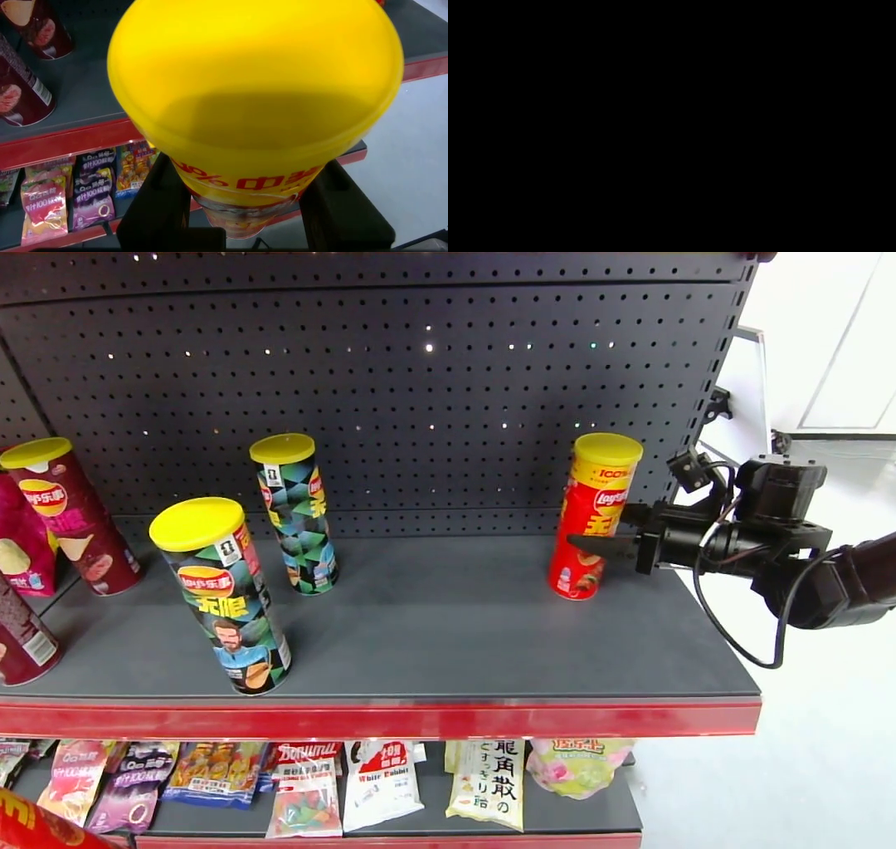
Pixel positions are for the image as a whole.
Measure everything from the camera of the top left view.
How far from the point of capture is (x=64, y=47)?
0.40 meters

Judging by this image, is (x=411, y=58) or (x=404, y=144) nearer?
(x=411, y=58)

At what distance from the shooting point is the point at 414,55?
0.42 m

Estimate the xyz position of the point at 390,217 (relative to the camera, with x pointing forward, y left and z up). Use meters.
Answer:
(1.183, -0.854, -0.443)

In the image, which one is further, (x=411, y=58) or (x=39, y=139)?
(x=411, y=58)

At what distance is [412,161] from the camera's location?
136.5 cm

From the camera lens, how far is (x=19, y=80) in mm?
280

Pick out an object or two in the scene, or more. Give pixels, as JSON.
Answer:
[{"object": "held can", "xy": [252, 91]}]

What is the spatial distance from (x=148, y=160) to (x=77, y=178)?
0.22m

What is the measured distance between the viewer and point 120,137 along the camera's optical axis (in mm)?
330

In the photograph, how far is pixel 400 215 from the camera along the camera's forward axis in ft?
3.91

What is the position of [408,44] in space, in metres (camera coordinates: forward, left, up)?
(0.446, -0.358, 0.168)

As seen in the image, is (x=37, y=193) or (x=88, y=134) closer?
(x=88, y=134)

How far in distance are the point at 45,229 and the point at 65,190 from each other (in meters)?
0.10

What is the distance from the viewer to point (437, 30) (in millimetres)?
481

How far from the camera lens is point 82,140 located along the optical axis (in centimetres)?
31.8

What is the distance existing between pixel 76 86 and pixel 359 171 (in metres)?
1.42

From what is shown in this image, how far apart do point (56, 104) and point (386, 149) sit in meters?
1.64
